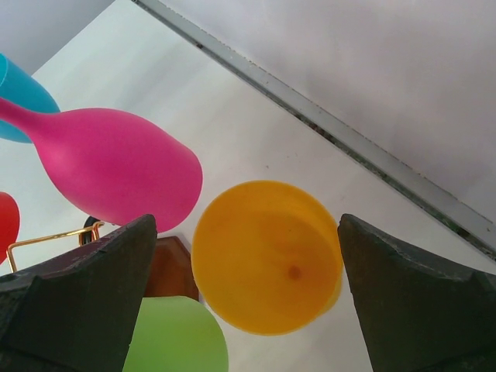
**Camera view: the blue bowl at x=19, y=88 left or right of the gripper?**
Easy: left.

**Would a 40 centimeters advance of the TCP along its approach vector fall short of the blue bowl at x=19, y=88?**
No

